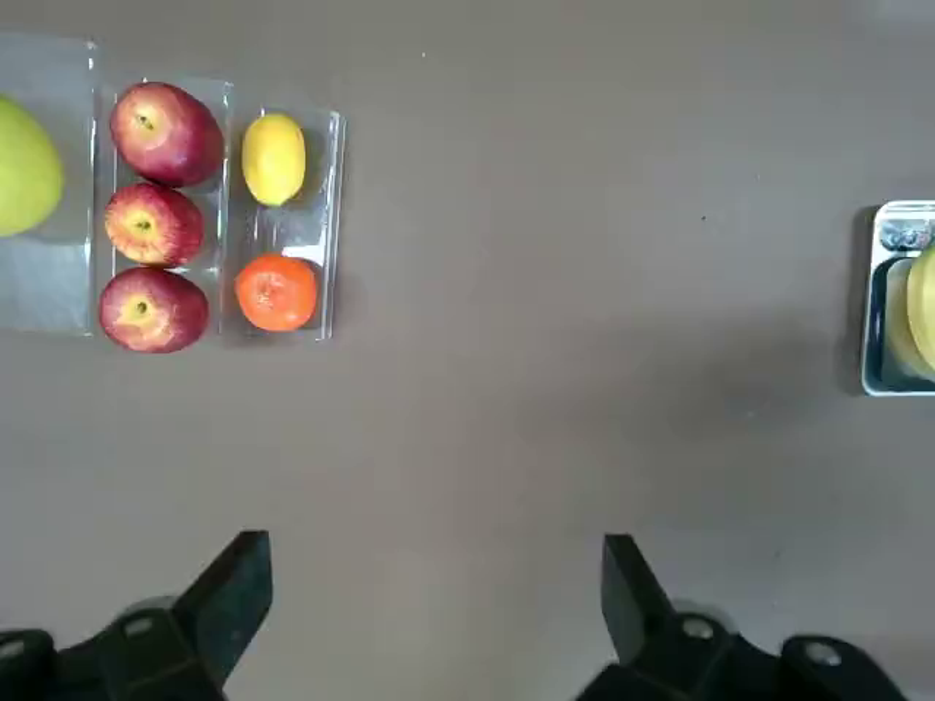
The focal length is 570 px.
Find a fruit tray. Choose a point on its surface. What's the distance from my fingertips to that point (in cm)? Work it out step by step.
Where the fingertips would meet: at (440, 542), depth ≈ 15.6 cm
Fruit tray: at (903, 225), depth ≈ 58.6 cm
Ahead = object depth − fingertip depth = 58.6 − 15.6 = 43.0 cm
Right of the fingertips ≈ 46.1 cm
Down from the fingertips ≈ -19.0 cm
Straight-line distance = √(ahead² + right² + down²) = √(43.0² + 46.1² + (-19.0)²) = 65.8 cm
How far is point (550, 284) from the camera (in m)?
0.611
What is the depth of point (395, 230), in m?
0.602
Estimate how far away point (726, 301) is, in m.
0.614
